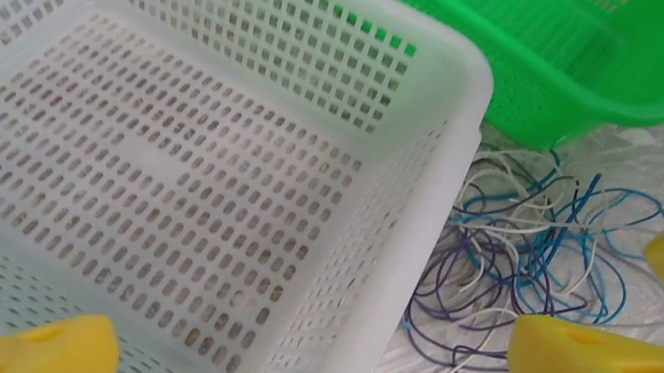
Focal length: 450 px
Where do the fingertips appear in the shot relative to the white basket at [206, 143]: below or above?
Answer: below
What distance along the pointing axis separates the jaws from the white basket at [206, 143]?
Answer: 230 millimetres
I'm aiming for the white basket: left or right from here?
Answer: left
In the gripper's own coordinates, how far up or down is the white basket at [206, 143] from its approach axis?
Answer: 49 millimetres down
